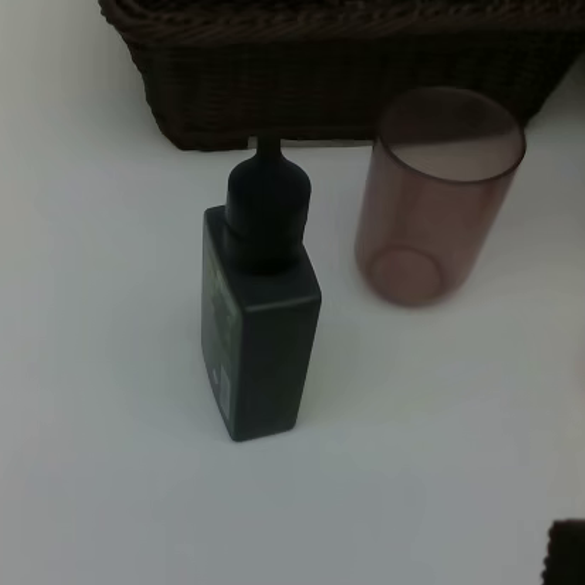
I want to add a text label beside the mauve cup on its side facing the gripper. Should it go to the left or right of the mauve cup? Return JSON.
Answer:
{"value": "left"}
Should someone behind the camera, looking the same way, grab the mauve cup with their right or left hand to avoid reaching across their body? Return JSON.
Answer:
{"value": "right"}
